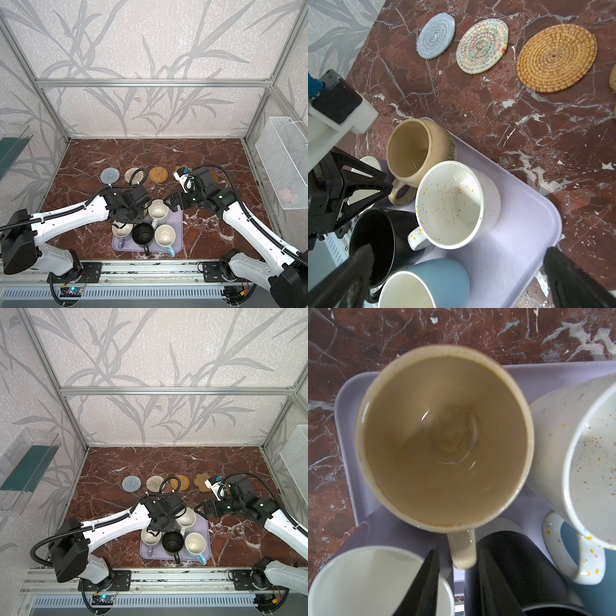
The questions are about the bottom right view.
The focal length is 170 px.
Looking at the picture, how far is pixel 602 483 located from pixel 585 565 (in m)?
0.068

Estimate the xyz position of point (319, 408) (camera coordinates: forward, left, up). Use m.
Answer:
(0.159, 0.133, 0.047)

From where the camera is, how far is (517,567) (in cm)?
11.4

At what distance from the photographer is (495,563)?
81 mm

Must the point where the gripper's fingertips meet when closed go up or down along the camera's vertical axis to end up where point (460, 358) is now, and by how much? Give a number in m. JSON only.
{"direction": "up", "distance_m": 0.094}

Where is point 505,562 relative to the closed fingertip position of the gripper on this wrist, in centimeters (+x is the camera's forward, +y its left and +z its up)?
(2.6, -3.2, -1.4)

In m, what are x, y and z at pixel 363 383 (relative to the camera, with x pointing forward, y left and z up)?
(0.150, 0.086, 0.064)

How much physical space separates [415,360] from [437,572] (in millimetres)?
92

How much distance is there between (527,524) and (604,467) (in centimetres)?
9.1

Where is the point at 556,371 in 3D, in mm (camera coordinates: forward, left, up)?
(160, -86, 78)

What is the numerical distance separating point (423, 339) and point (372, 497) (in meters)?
0.150

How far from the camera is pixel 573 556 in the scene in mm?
124

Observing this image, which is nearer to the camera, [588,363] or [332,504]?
[588,363]

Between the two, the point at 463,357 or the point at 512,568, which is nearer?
the point at 463,357

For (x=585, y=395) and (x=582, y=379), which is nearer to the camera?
(x=585, y=395)

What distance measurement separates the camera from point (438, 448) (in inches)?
5.82

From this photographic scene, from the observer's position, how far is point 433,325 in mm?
152

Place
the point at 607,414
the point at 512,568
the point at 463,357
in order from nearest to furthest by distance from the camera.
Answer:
the point at 463,357
the point at 512,568
the point at 607,414

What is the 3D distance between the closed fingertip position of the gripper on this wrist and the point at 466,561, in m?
0.016

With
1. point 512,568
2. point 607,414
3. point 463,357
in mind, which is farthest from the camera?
point 607,414

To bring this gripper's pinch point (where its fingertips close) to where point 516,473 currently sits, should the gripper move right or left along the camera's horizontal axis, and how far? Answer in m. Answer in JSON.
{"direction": "right", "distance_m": 0.032}

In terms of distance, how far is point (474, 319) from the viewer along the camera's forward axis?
0.153m

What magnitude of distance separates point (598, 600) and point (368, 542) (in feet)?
0.497

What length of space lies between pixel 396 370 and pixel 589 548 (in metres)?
0.141

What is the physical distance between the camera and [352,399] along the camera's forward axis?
151mm

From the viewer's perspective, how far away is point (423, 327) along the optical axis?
0.151 m

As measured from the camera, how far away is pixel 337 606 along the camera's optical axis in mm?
117
